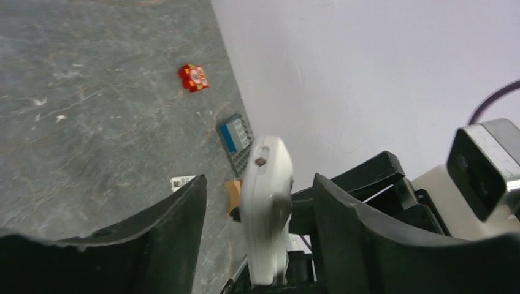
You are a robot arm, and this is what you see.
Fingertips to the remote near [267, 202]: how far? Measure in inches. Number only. 1.3
